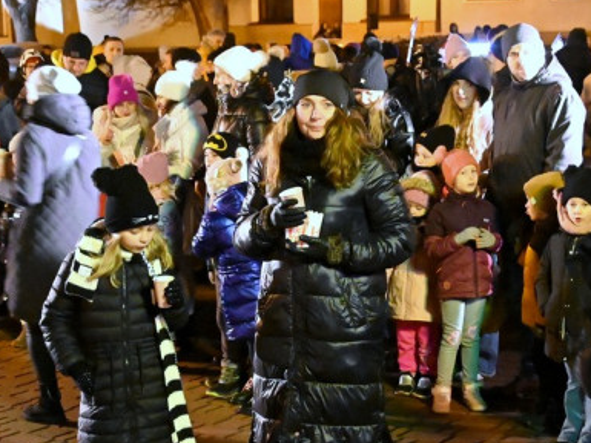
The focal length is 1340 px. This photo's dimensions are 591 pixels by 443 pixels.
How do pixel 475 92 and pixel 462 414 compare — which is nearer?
pixel 462 414

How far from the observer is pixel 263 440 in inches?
229

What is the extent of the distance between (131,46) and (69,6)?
174 inches

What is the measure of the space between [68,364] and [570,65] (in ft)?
26.0

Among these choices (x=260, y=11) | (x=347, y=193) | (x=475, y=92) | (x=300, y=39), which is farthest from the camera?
(x=260, y=11)

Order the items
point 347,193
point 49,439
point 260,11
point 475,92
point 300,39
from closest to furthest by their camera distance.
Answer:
1. point 347,193
2. point 49,439
3. point 475,92
4. point 300,39
5. point 260,11

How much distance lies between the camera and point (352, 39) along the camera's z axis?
43.7 m

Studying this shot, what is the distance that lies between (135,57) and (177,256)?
15.7 feet

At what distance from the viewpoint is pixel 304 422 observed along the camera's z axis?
5667mm

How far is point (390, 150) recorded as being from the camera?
1008 cm

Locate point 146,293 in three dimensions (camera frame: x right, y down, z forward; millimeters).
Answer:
(-673, 327, 6027)

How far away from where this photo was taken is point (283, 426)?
5.70m

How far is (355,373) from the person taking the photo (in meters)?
5.68

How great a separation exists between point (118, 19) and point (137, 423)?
145 feet

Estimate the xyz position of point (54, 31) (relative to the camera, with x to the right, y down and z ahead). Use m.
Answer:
(-9.19, -7.22, 51.60)

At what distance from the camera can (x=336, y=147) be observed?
570cm

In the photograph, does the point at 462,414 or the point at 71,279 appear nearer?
the point at 71,279

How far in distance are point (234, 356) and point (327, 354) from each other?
11.4 ft

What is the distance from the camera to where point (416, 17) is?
139ft

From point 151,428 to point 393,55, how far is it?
12.0 meters

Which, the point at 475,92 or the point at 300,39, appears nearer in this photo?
the point at 475,92

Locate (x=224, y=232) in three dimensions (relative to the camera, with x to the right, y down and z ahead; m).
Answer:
(-0.46, 0.07, 8.66)

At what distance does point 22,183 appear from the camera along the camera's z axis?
8406mm
